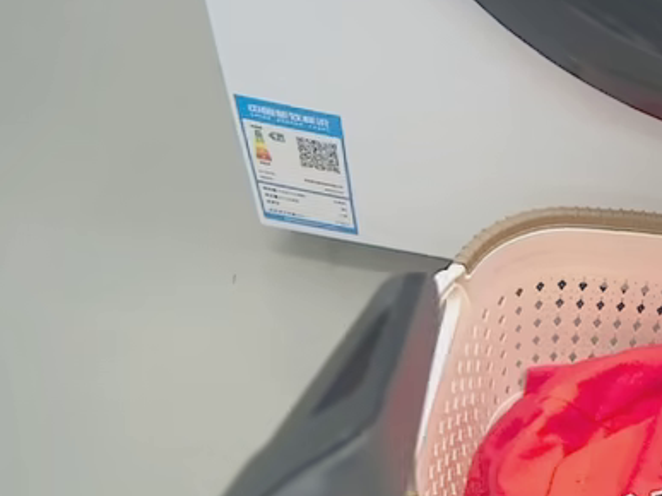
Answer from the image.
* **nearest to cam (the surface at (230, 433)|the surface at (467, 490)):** the surface at (467, 490)
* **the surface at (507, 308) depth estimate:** 44 cm
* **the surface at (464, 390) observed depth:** 41 cm
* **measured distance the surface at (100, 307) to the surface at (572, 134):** 30 cm
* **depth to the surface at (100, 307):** 57 cm
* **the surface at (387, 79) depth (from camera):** 48 cm
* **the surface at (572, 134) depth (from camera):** 46 cm
